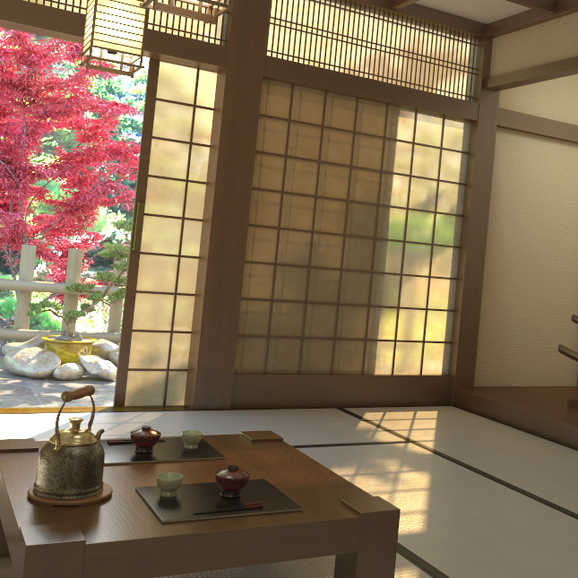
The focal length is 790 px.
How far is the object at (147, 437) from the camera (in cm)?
270.0
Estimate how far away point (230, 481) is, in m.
2.27
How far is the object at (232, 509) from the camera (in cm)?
218.5
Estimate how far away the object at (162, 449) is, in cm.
274.7
